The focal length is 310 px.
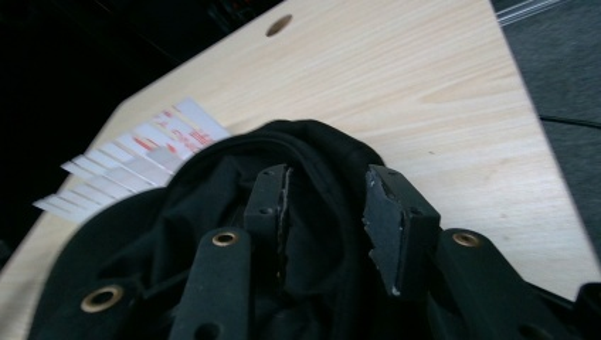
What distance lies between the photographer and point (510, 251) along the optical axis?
141 millimetres

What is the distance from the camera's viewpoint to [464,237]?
2.80 inches

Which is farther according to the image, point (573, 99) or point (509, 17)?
point (509, 17)

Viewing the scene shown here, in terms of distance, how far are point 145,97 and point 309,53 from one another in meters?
0.41

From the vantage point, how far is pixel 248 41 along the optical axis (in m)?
0.47

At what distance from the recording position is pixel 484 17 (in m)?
0.23

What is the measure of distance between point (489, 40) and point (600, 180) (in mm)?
808

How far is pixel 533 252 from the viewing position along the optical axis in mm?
136

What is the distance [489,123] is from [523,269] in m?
0.09

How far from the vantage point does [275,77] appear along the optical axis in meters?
0.35

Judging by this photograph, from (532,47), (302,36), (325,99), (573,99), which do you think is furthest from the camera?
(532,47)

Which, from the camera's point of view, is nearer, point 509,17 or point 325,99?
point 325,99

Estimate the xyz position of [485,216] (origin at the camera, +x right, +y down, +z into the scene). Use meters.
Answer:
(0.093, 0.023, 0.154)

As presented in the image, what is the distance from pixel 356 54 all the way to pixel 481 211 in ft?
0.64

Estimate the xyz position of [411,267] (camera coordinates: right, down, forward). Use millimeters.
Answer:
(27, 24, 76)

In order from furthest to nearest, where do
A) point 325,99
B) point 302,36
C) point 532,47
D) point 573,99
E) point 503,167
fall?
point 532,47 → point 573,99 → point 302,36 → point 325,99 → point 503,167

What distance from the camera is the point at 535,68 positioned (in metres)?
1.02

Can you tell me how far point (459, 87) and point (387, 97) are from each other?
51 mm

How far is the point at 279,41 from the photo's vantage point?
0.40m

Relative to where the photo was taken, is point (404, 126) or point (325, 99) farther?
point (325, 99)

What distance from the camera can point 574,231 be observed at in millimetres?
133

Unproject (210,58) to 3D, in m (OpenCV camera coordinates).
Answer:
(-0.151, -0.188, 0.520)
